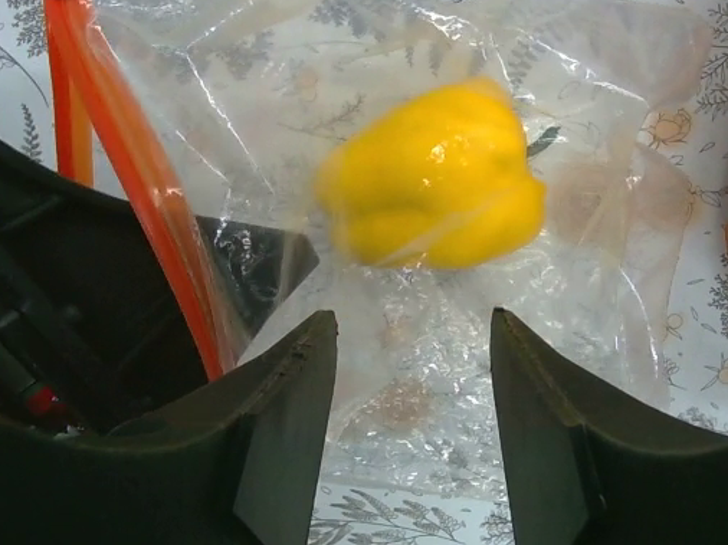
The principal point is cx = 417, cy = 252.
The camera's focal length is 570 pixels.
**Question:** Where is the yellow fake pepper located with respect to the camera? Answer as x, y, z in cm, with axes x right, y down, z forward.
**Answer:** (0.5, -2.4, 20.9)

